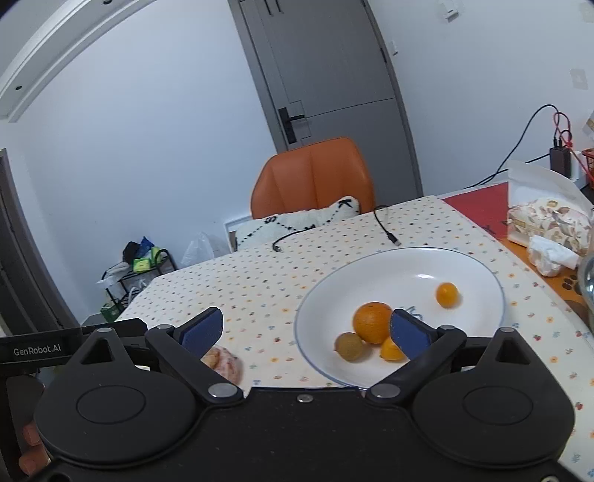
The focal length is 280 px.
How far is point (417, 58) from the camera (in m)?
1.138
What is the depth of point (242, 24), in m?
1.340
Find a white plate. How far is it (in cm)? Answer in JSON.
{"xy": [479, 267], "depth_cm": 25.1}
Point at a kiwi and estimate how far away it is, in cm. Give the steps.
Location: (349, 346)
Opposite edges: (341, 357), (360, 337)
Size in the image = √((360 - 341)² + (357 - 337)²) = 28 px
Physical size ≈ 2.5 cm
Depth = focal length · physical size / size in the image = 280 · 2.5 / 28 = 25.0 cm
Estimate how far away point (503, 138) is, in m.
0.786
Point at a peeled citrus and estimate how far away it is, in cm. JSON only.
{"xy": [223, 362], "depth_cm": 27.0}
